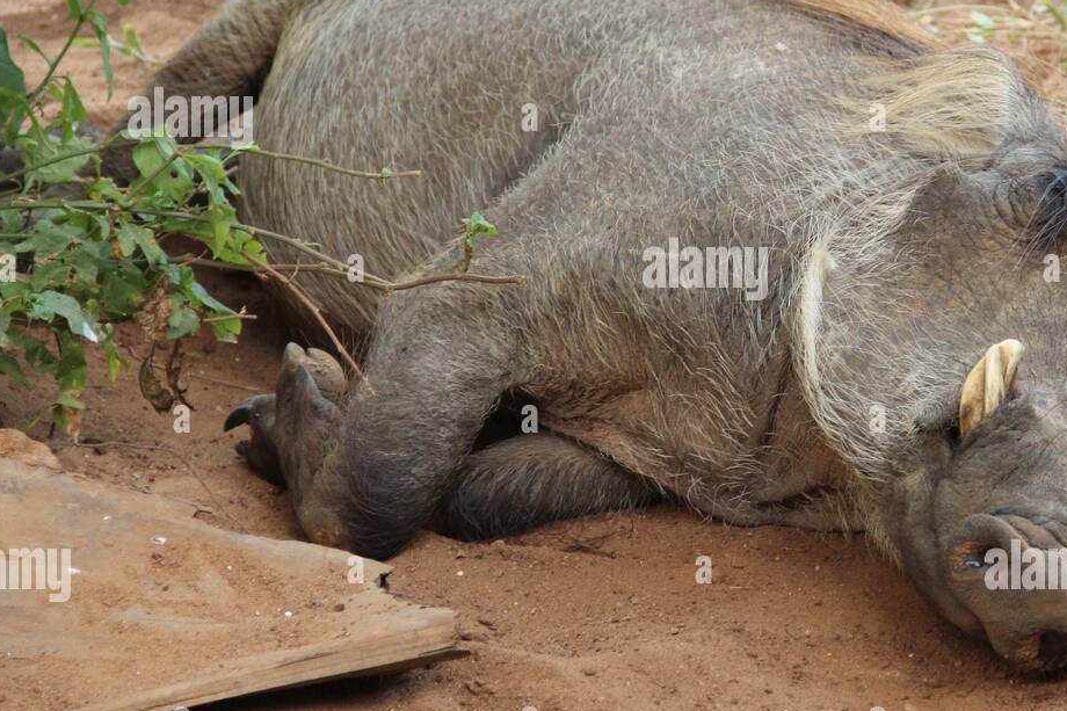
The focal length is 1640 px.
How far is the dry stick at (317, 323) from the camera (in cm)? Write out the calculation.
Endpoints: (270, 259), (360, 382)
Physical span ≈ 29.8 cm
Span in pixels = √((360 - 270)² + (382 - 259)²) = 152 px
Distance from the camera = focal length × physical span / span in pixels = 1640 × 29.8 / 152 = 321.5 cm
